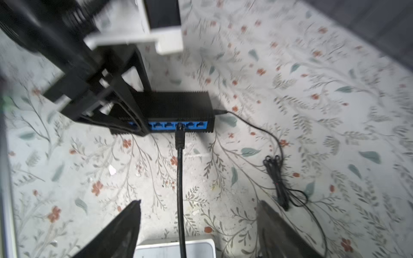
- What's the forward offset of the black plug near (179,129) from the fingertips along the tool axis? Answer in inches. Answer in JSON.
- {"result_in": 4.2}
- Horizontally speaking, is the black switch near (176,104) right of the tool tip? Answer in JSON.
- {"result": false}
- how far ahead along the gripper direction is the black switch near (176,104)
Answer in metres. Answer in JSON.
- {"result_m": 0.138}
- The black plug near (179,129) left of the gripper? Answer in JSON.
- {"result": true}
